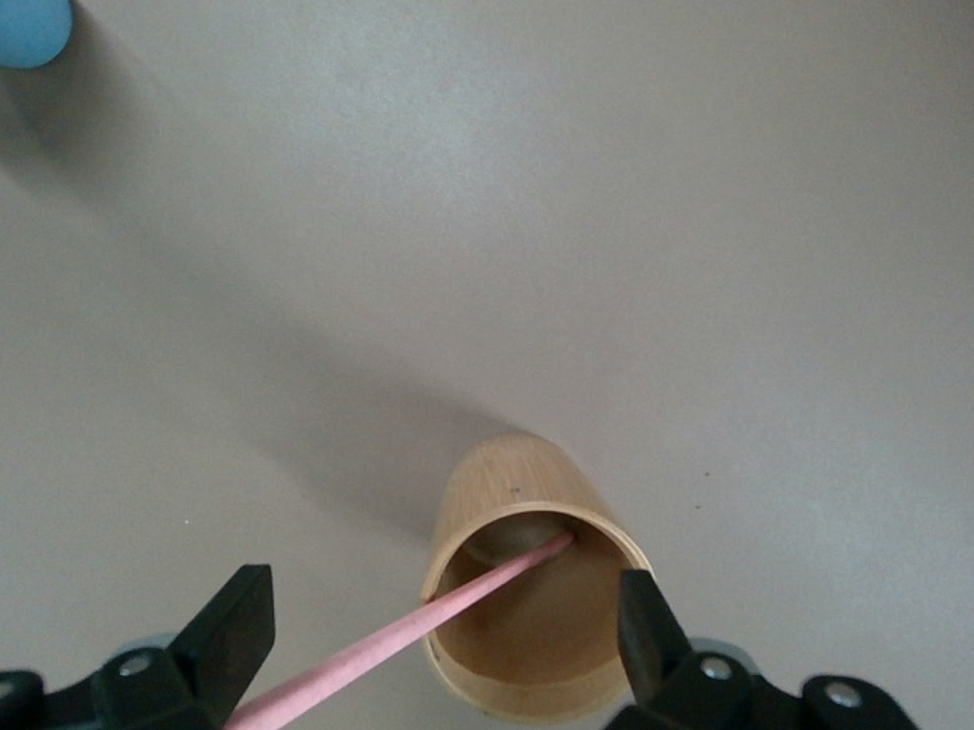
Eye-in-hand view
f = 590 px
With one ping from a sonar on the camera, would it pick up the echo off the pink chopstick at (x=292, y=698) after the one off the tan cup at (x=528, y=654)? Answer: No.
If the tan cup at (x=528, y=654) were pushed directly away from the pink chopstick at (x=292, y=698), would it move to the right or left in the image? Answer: Right.
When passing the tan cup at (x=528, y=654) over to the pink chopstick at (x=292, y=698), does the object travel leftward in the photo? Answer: Yes.
